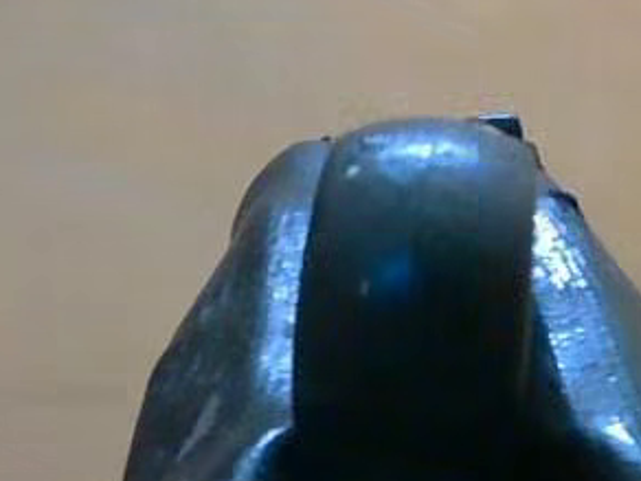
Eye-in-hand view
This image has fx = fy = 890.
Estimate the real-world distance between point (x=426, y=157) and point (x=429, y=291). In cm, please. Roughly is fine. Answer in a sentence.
In the real scene, point (x=426, y=157) and point (x=429, y=291) are separated by 1 centimeter, point to point.
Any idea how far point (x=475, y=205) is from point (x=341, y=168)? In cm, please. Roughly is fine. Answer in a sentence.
Point (x=475, y=205) and point (x=341, y=168) are 1 centimeter apart.
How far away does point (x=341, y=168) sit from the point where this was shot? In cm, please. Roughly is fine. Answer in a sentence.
The range from the camera to point (x=341, y=168) is 7 centimeters.
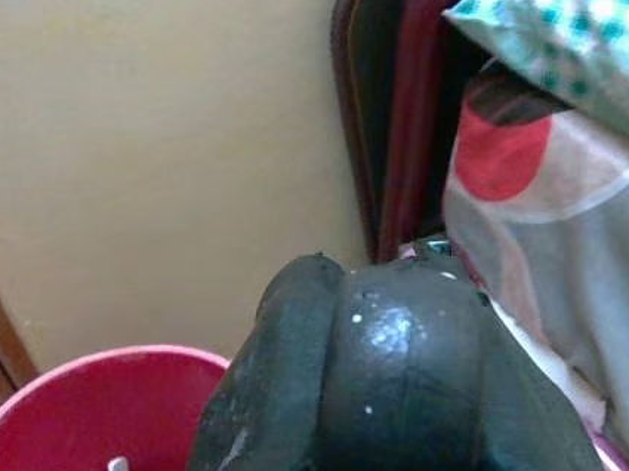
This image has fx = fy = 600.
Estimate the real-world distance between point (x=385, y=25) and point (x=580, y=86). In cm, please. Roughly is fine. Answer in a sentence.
In the real scene, point (x=385, y=25) and point (x=580, y=86) are separated by 22 centimeters, point to point.
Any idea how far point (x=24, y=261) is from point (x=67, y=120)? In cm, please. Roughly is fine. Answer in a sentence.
Point (x=24, y=261) and point (x=67, y=120) are 17 centimeters apart.
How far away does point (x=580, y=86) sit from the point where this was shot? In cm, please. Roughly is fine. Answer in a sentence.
The range from the camera to point (x=580, y=86) is 46 centimeters.
